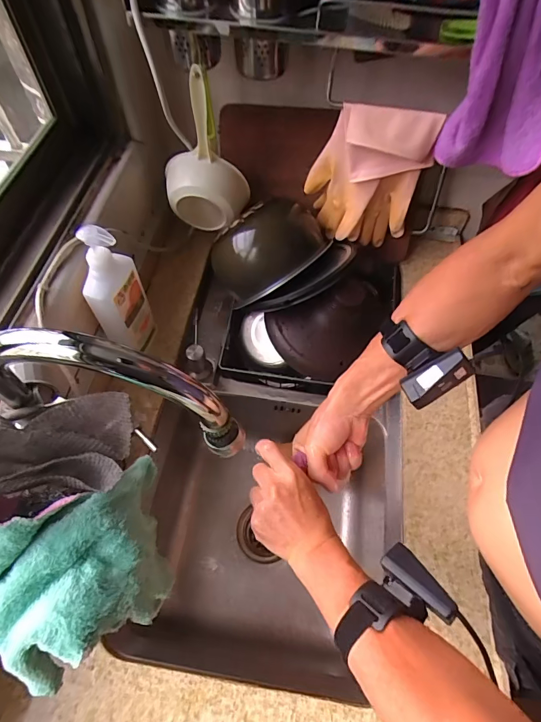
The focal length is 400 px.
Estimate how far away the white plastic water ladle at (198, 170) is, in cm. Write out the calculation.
Opposite edges: (190, 71), (245, 208)
Physical size ≈ 23.0 cm
Apparent size = sqrt((245 - 190)^2 + (208 - 71)^2) = 148 px
Depth = focal length * physical size / apparent size = 400 * 23.0 / 148 = 62.2 cm
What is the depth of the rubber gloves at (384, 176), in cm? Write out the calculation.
Opposite edges: (396, 108), (340, 240)
Physical size ≈ 22.0 cm
Apparent size = sqrt((396 - 340)^2 + (240 - 108)^2) = 143 px
Depth = focal length * physical size / apparent size = 400 * 22.0 / 143 = 61.5 cm
